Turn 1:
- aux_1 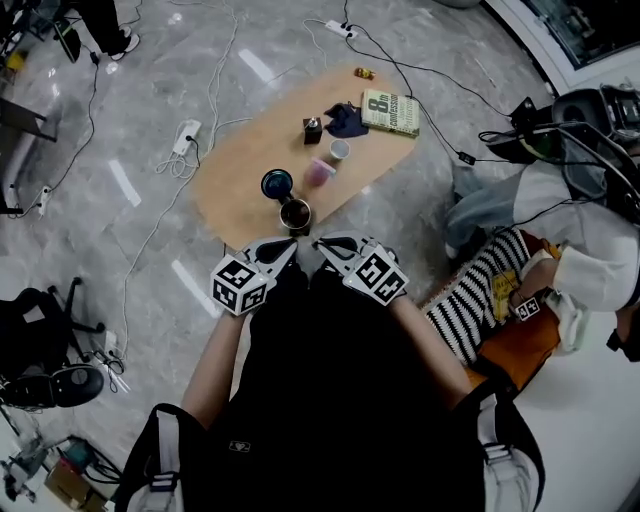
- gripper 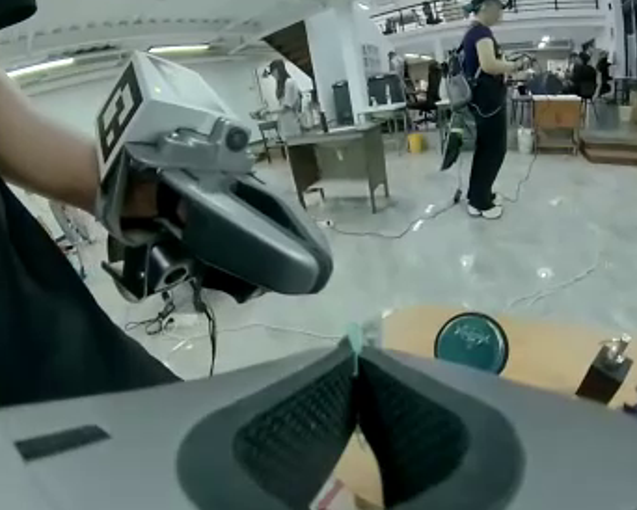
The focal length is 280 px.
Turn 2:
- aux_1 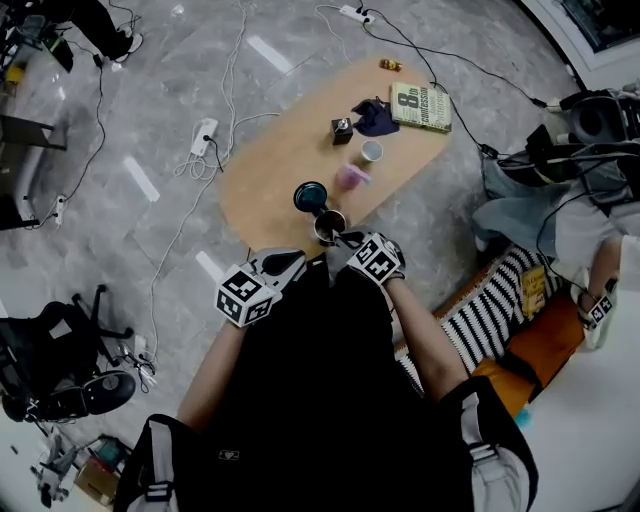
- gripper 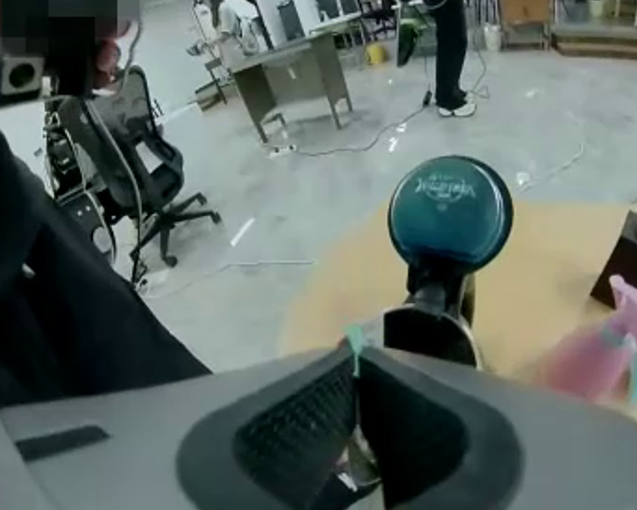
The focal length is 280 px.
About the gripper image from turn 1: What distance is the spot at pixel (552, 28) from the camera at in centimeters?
248 centimeters.
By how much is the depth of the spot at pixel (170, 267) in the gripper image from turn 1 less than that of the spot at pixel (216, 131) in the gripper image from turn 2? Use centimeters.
320 centimeters.
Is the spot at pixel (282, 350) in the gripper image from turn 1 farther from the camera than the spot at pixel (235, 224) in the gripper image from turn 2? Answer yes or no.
No.
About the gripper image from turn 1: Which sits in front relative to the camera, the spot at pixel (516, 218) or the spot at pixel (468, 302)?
The spot at pixel (468, 302).
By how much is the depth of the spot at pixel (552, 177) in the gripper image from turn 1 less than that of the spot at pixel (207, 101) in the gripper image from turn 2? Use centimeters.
269 centimeters.
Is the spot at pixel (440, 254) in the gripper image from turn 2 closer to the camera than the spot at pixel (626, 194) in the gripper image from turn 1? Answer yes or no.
Yes.
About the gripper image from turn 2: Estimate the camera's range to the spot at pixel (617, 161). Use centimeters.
89 centimeters.
